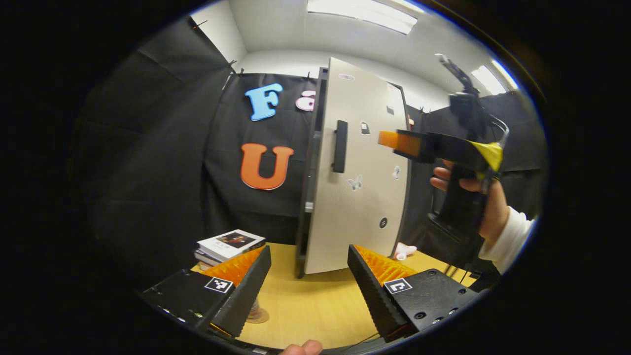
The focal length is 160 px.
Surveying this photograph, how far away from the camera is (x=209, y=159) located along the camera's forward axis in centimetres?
83.9

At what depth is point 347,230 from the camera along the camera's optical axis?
0.425 metres

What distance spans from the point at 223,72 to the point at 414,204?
1910 mm

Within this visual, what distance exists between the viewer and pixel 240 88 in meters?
0.926

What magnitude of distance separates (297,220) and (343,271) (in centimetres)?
46.5

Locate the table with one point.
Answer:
[305,305]

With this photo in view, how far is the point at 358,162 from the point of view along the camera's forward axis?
43.3 cm

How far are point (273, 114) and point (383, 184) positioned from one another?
2.901ft

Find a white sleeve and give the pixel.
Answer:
(512, 239)

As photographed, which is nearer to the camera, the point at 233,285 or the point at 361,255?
the point at 233,285

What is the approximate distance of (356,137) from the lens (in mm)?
425

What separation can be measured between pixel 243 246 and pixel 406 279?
2.047 ft

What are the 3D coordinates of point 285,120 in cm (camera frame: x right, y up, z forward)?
(-19.5, 46.1, 99.6)

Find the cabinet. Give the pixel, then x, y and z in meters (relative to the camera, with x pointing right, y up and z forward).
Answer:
(309,167), at (-0.014, 0.042, 0.481)

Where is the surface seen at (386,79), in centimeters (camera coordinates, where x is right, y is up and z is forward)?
(71.4, 111.9, 113.8)

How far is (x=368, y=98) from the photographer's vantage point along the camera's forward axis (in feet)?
1.457

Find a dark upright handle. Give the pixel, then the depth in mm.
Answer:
[340,146], 382 mm

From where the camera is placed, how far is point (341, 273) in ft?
1.914

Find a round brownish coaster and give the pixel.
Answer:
(258, 315)

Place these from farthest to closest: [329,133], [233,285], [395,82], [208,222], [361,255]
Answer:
1. [395,82]
2. [208,222]
3. [329,133]
4. [361,255]
5. [233,285]

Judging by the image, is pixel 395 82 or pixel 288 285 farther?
pixel 395 82

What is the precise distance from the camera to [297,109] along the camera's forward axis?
3.343ft
